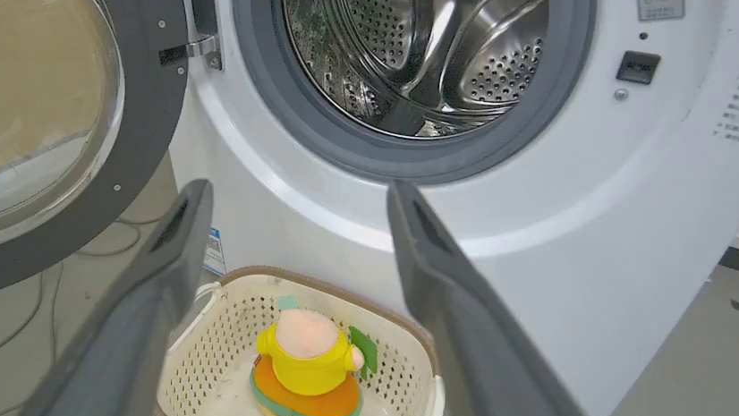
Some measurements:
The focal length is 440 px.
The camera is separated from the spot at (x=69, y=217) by 424 mm.
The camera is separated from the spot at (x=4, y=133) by 321 mm.
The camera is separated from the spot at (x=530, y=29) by 697 mm.
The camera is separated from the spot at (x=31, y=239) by 397 mm.
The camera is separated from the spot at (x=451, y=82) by 793 mm.
